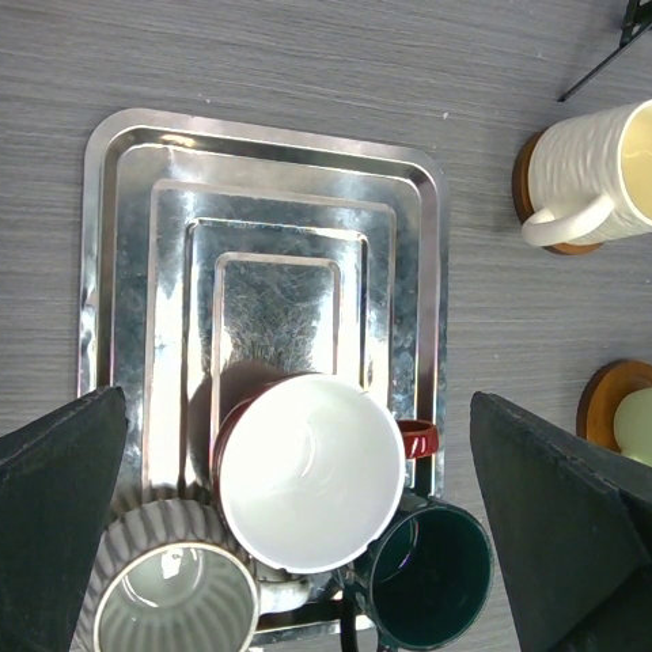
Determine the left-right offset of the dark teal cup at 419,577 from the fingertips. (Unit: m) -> 0.083 m right.
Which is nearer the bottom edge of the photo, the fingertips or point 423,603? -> Point 423,603.
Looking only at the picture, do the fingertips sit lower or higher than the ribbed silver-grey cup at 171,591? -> Higher.
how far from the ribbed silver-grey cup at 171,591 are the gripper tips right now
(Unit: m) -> 0.273 m.
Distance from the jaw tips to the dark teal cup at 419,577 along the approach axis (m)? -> 0.049 m.
